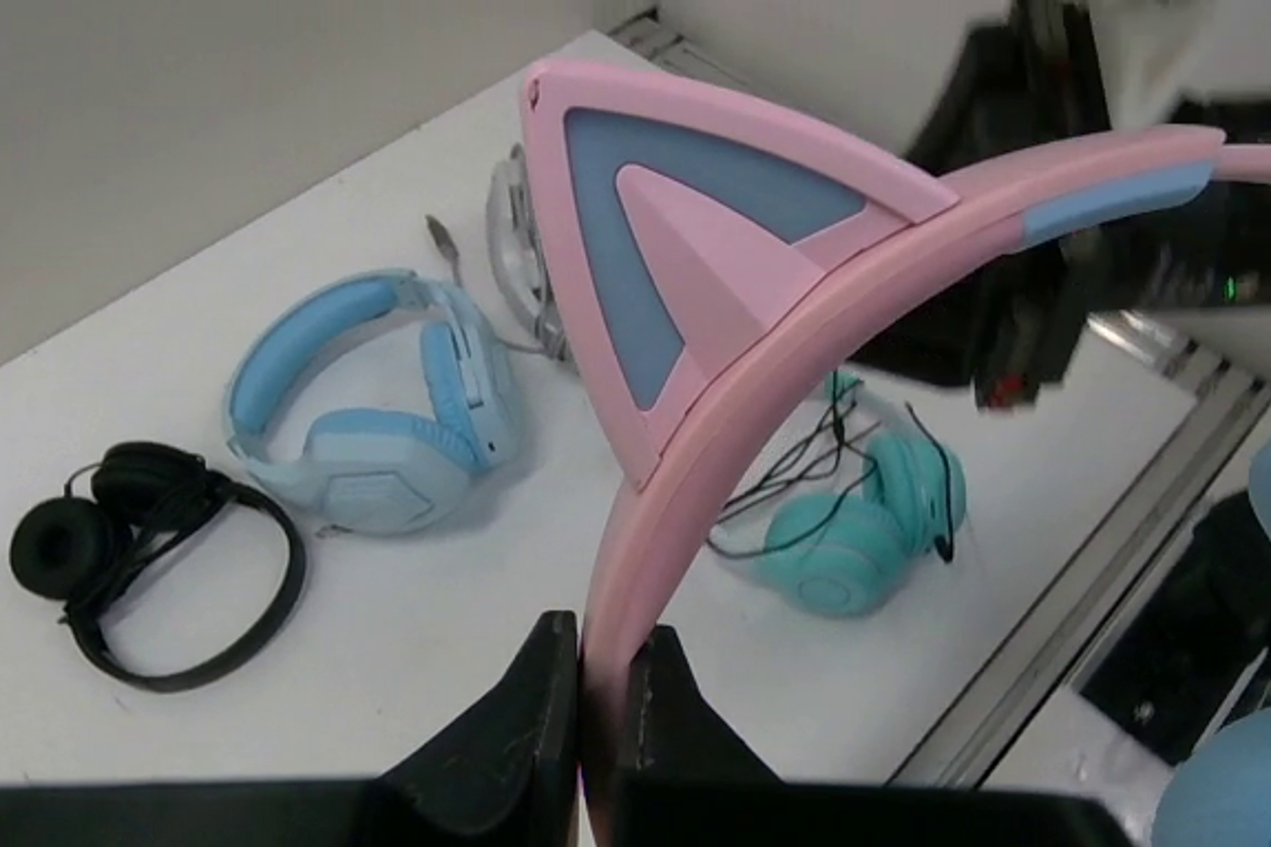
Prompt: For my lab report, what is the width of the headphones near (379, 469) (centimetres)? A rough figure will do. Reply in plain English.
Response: The physical width of the headphones near (379, 469) comes out to 18 centimetres.

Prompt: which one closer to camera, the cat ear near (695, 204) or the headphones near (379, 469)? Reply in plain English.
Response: The cat ear near (695, 204) and the headphones near (379, 469) differ in depth, and the closer of them is the cat ear.

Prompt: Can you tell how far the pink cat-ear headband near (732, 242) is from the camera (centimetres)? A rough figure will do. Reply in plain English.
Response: From the viewpoint of this photo, the pink cat-ear headband near (732, 242) is 10 centimetres away.

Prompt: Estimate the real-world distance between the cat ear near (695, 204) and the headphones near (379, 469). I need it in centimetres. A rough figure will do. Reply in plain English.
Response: The cat ear near (695, 204) and the headphones near (379, 469) sit about 46 centimetres from each other.

